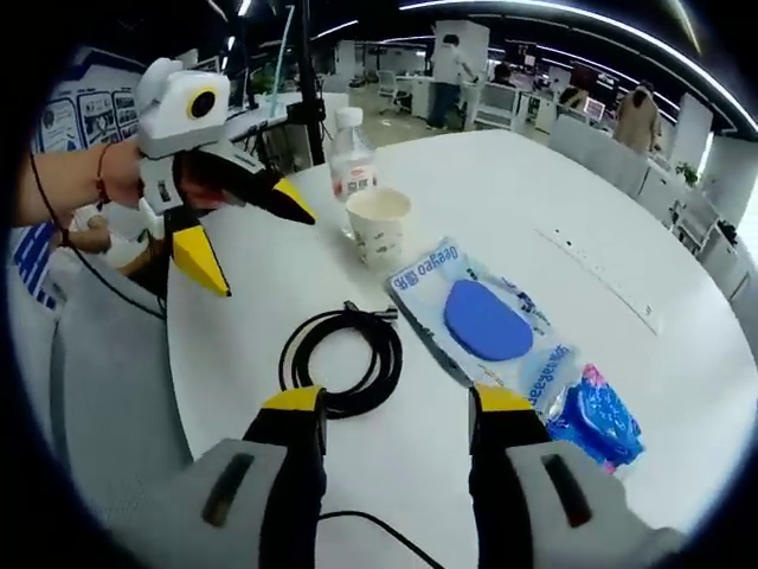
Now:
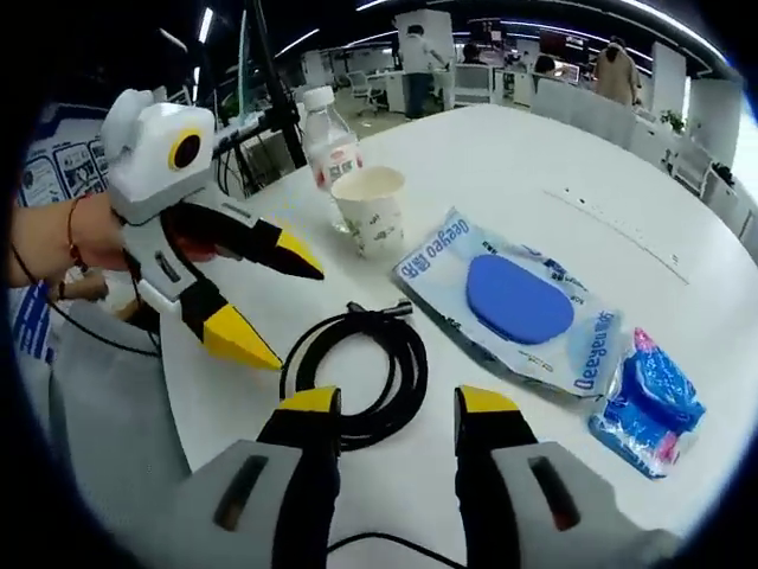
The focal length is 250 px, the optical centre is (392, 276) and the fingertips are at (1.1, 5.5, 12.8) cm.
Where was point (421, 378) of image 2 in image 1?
[395, 370]
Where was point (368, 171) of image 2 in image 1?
[381, 192]
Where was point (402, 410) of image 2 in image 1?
[376, 394]
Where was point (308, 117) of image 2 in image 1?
[337, 134]
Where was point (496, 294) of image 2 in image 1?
[470, 315]
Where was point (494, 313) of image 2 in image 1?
[464, 330]
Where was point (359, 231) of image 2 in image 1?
[364, 243]
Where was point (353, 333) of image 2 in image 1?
[345, 327]
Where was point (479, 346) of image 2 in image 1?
[446, 354]
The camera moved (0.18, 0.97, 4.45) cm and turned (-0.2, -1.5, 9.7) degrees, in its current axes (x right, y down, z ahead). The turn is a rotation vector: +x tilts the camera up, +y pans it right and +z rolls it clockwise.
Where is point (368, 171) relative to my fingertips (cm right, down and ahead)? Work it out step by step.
In image 1: (381, 192)
Lens distortion: too large to triangulate
Depth: about 24.4 cm
Right of the camera: about -2.5 cm
Down from the camera: about -10.9 cm
Offset = (right, down, depth) - fingertips = (-2.5, -10.9, 24.4) - (1.1, 5.5, 12.8) = (-3.6, -16.4, 11.6) cm
Between the fingers? no
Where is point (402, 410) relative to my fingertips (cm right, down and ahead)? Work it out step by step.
In image 1: (376, 394)
Lens distortion: too large to triangulate
Depth: about 15.1 cm
Right of the camera: about 0.6 cm
Down from the camera: about 9.1 cm
Offset = (right, down, depth) - fingertips = (0.6, 9.1, 15.1) - (1.1, 5.5, 12.8) = (-0.5, 3.6, 2.3) cm
Between the fingers? no
